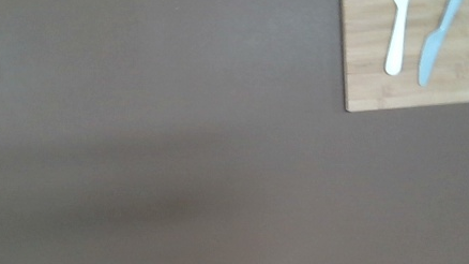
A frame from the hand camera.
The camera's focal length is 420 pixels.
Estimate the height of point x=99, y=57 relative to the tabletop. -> 0 mm
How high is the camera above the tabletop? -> 636 mm
